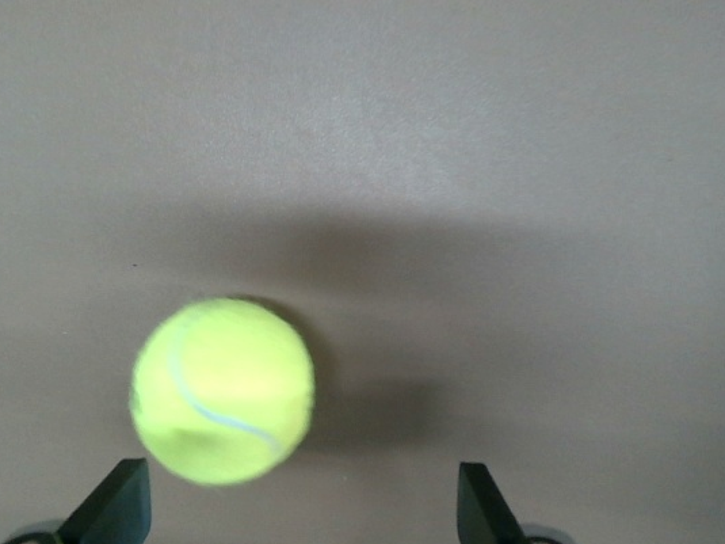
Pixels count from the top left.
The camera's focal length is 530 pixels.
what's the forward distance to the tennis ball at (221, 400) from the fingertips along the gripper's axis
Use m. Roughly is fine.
0.02
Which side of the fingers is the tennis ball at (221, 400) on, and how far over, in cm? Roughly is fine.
3 left
